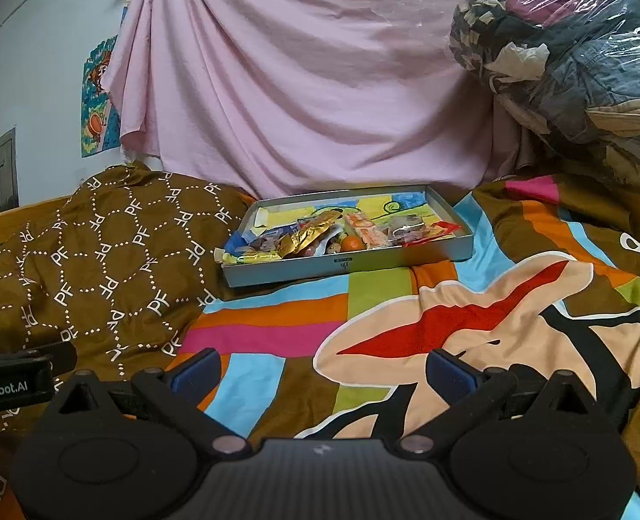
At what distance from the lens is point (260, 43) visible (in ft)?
1.946

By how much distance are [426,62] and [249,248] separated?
1.812 ft

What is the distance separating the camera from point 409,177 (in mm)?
603

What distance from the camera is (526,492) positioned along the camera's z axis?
0.034 meters

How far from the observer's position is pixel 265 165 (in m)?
0.643

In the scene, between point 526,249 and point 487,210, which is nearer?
point 526,249

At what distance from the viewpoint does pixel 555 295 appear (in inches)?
10.05

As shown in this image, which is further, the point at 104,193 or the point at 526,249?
the point at 104,193

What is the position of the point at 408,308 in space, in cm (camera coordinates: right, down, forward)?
(10.3, 5.6, 36.0)

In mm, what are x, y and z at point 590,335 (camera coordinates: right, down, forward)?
(226, 60, 192)

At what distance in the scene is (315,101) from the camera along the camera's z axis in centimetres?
61.7

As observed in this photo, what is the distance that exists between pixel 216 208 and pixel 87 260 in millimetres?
234

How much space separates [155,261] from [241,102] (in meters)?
0.410

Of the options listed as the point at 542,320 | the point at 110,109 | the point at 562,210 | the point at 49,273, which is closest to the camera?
the point at 542,320

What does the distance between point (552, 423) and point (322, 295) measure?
1.135 ft

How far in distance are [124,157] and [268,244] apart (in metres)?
0.538

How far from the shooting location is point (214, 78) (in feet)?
2.043

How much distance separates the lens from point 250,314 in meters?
0.387

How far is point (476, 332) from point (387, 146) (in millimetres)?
440

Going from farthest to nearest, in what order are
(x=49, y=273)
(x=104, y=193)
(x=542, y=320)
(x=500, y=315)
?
(x=104, y=193) → (x=49, y=273) → (x=500, y=315) → (x=542, y=320)

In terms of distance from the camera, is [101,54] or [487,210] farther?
[101,54]

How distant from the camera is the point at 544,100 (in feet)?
1.209

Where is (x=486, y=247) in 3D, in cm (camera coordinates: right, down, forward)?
(23.7, -1.9, 41.6)
